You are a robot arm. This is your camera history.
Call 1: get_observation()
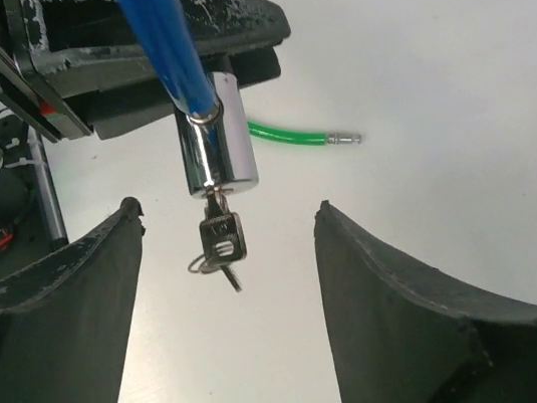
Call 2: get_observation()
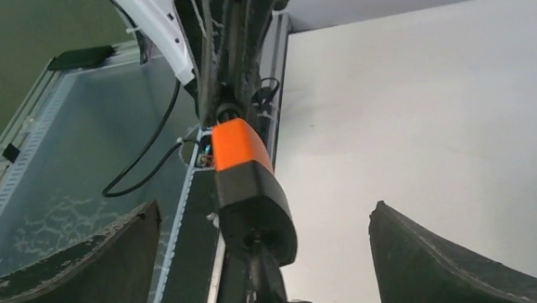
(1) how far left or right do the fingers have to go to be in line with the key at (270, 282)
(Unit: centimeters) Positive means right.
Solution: 0.2
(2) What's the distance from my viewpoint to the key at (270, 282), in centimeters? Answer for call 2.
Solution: 11.2
